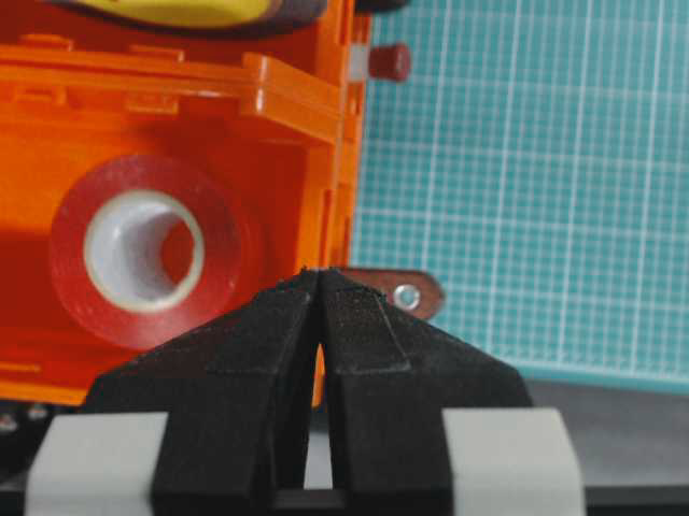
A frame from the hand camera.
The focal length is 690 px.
(1) Which is nearer to the camera, would you say: the spot at (383, 258) or the spot at (64, 43)?
Solution: the spot at (64, 43)
(2) Depth check: is the spot at (114, 80) in front of the spot at (169, 373) from the camera's point of view? Answer yes or no.
Solution: no
(3) In this photo, does the spot at (240, 24) lie less than 37 cm from the point the shot was taken from? Answer yes or no.
Solution: yes
(4) Please report the distance between the lens and the spot at (221, 209). Give it in cm.
Solution: 20.3 cm
(5) Give me the depth of the spot at (120, 204). Give it in cm.
Solution: 20.3 cm
(6) Distance, the spot at (114, 80) to the spot at (169, 373)? Give it in cm.
Solution: 13.8 cm
